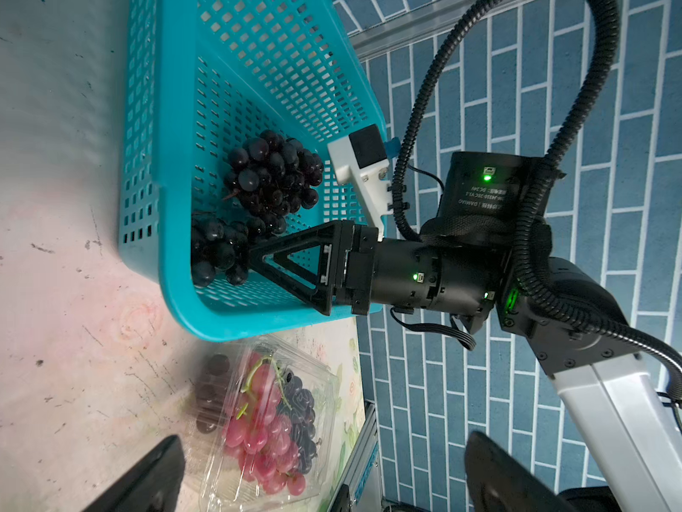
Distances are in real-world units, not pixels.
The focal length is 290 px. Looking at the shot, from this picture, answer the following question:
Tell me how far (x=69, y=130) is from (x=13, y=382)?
136 mm

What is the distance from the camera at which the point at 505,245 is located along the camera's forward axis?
0.656 feet

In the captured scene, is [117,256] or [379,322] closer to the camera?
[117,256]

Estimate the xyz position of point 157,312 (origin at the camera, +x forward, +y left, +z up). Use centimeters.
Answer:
(21.0, 14.2, -4.1)

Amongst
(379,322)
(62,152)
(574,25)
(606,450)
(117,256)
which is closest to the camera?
(62,152)

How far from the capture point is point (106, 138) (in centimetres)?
18.5

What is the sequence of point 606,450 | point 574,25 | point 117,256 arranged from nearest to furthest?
point 117,256, point 606,450, point 574,25

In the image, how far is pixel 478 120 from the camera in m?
0.52

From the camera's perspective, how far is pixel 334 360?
0.50 m

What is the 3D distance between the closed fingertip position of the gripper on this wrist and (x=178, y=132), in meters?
0.12

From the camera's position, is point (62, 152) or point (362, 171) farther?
point (362, 171)

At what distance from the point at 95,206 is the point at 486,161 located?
0.25m

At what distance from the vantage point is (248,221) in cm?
26.9

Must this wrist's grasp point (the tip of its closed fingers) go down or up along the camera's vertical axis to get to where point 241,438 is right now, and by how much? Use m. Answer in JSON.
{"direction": "down", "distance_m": 0.075}

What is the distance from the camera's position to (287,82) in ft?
1.08

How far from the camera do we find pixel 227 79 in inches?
11.22

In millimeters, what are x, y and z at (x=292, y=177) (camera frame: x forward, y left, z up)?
(303, 53, 76)

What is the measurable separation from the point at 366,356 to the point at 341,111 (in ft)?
1.70

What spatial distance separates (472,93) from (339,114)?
0.904 ft

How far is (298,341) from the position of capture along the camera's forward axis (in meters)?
0.40

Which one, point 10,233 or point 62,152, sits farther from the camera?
point 62,152

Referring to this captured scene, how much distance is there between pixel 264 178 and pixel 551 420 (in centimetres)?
67.2

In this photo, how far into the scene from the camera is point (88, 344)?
169 millimetres

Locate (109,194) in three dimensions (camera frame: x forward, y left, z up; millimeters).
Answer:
(185, 155, 38)

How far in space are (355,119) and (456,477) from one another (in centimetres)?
75.9

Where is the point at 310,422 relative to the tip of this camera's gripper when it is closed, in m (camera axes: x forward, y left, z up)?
(0.203, 0.027, -0.111)

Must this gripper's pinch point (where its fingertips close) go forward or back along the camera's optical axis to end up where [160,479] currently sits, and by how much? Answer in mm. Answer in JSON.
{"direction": "back", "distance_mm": 22}
